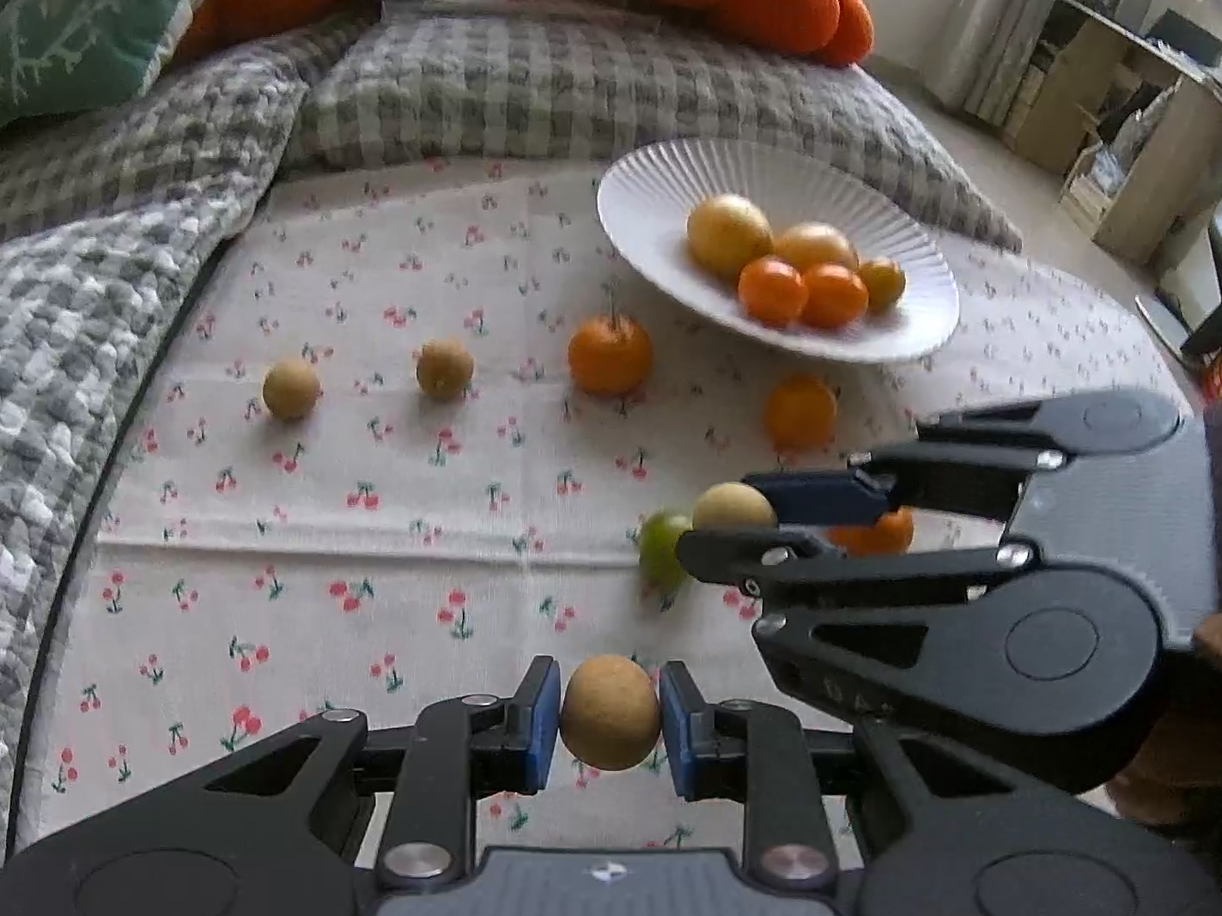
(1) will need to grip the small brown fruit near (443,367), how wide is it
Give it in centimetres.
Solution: 2.6 centimetres.
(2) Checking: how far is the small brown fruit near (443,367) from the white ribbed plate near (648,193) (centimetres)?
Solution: 17.3 centimetres.
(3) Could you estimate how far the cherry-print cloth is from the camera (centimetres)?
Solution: 24.0 centimetres.
